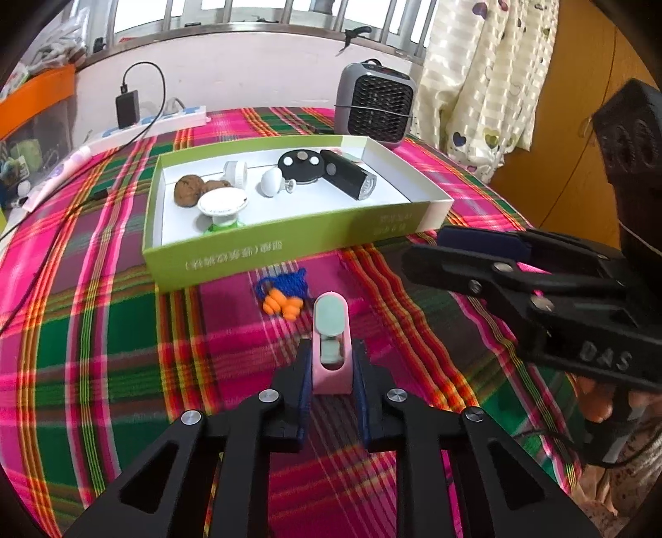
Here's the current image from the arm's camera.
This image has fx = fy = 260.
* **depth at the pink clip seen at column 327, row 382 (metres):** 0.10
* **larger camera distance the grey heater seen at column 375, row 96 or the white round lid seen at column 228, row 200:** grey heater
